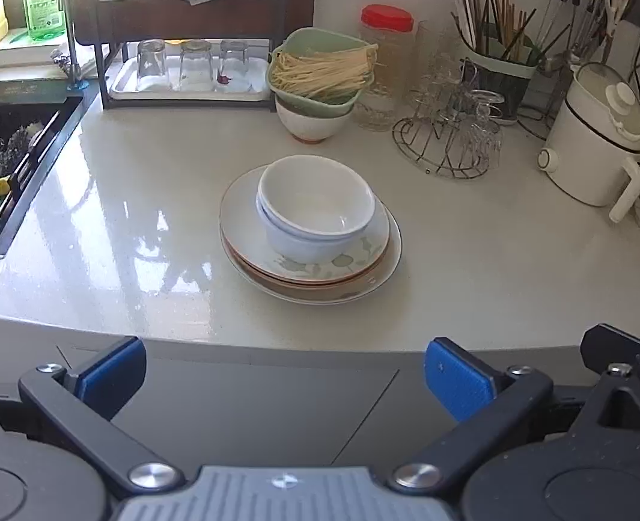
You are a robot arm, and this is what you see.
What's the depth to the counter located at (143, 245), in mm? 487 mm
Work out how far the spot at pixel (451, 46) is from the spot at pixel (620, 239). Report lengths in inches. 17.6 in
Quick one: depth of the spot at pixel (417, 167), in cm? 66.7 cm
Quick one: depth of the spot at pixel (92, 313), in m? 0.419 m
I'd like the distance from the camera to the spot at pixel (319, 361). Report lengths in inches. 17.8 in
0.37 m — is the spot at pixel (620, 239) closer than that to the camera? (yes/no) no
